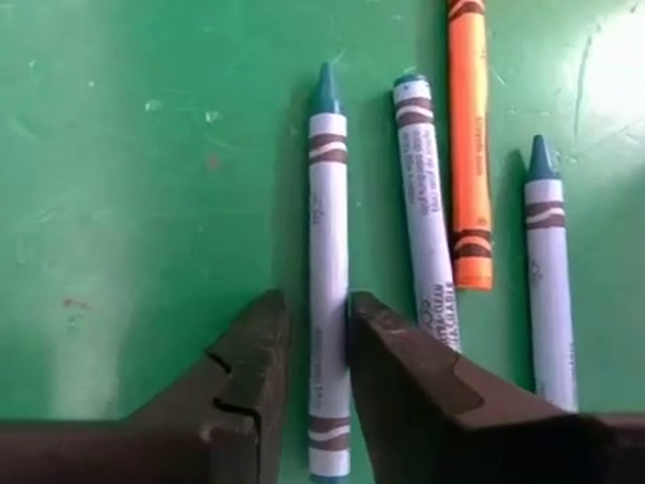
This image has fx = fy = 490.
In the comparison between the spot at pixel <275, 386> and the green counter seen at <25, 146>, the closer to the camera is the spot at pixel <275, 386>.
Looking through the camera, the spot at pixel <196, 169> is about 4.1 in away.
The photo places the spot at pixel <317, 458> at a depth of 4.0 in.
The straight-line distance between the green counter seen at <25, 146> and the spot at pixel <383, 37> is 3.4 in.
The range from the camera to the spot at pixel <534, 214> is 4.8 in.
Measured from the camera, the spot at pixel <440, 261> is 4.3 in away.
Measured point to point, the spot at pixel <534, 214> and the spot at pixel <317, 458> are 2.9 in apart.
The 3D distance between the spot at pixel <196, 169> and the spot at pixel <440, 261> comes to 2.2 in.
